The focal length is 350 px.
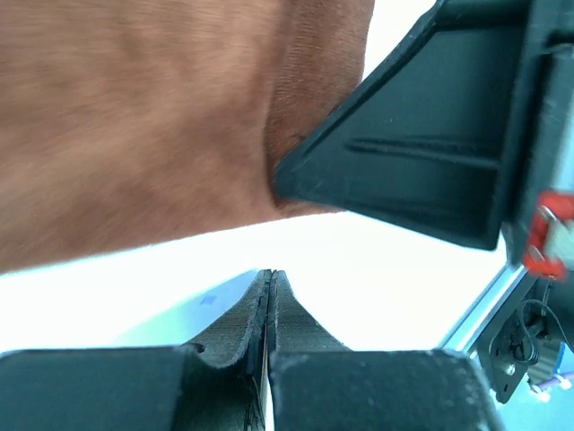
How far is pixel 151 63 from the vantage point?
0.113 metres

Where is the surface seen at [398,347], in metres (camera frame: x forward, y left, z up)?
(0.218, -0.066, -0.081)

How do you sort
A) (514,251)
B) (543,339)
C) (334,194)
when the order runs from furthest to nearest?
(543,339) > (334,194) > (514,251)

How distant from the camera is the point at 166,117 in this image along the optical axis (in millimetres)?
119

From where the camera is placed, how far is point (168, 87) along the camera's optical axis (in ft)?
0.386

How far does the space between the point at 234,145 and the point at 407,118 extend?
6.4cm

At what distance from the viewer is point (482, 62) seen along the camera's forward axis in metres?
0.090

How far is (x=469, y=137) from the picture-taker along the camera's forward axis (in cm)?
9.7

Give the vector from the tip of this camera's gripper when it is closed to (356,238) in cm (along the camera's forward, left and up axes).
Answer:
(4.0, -4.2, 1.4)

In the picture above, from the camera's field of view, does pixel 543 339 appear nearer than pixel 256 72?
No

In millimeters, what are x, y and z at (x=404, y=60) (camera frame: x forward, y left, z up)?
(100, -32, 45)

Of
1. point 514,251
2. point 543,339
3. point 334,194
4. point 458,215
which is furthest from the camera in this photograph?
point 543,339

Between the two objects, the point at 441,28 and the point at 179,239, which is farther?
the point at 179,239

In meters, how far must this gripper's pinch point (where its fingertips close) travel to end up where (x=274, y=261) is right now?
0.012

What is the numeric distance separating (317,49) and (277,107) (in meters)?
0.029

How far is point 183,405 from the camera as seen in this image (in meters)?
0.037

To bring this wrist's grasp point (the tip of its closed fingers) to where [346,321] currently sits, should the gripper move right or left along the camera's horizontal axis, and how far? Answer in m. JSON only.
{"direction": "right", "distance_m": 0.037}

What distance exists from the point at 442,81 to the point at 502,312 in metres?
0.250

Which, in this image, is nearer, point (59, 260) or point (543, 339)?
point (59, 260)

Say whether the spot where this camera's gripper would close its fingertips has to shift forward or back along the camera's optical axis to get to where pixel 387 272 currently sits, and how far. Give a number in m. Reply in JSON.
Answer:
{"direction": "forward", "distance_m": 0.057}

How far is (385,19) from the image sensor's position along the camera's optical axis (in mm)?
185

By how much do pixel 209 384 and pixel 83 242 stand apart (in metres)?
0.091

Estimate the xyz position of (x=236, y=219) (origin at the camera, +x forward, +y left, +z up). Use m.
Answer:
(0.144, 0.023, 0.000)

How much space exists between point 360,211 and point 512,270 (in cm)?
24.4

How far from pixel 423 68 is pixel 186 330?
4.90 inches

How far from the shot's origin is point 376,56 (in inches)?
7.21

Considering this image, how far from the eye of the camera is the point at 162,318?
13.3 centimetres
